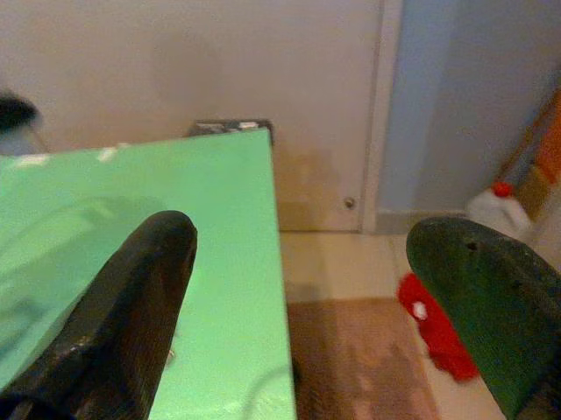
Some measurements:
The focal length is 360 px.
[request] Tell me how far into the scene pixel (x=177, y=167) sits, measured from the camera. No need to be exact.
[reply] ~48 centimeters
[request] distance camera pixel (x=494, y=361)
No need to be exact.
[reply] ~7 centimeters
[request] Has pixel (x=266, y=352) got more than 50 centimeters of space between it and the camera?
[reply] nope
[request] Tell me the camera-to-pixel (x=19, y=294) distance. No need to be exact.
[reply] ~33 centimeters
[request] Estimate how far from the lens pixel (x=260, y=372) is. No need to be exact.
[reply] ~26 centimeters
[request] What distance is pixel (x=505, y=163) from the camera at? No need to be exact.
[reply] ~88 centimeters
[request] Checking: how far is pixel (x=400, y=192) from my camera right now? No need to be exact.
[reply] ~97 centimeters
